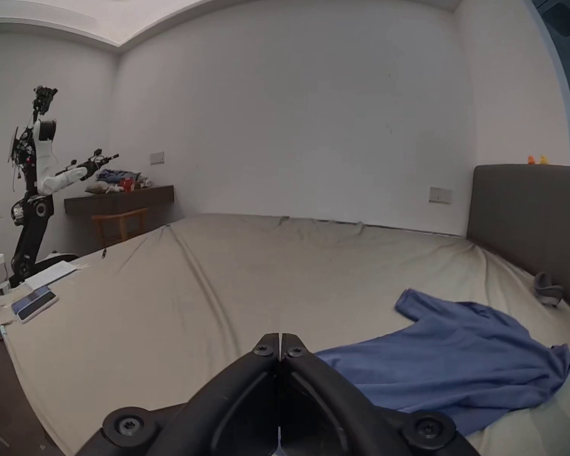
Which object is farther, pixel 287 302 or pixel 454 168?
pixel 454 168

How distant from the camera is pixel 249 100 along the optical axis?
1.36 m

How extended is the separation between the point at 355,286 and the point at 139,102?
90.47 inches

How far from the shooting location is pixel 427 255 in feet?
2.71

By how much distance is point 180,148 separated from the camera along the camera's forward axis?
1559 millimetres

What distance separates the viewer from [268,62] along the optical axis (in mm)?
1269

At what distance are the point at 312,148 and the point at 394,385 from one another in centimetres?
133.4

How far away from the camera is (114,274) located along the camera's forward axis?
57.2 centimetres

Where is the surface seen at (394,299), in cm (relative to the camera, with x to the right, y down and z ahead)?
(28.8, 18.4, 50.5)

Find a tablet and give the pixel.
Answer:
[33,303]

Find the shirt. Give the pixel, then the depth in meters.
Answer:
(451,364), 0.264 meters

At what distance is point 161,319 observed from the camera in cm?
39.9

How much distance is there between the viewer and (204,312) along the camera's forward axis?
17.38 inches

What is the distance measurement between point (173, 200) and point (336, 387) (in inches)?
74.31

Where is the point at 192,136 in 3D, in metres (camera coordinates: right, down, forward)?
(-0.715, -0.723, 1.514)

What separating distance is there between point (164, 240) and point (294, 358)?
41.44 inches

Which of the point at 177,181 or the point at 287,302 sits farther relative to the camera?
the point at 177,181

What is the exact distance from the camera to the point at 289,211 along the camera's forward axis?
147.9 centimetres

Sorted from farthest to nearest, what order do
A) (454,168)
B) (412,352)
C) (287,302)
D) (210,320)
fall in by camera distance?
1. (454,168)
2. (287,302)
3. (210,320)
4. (412,352)
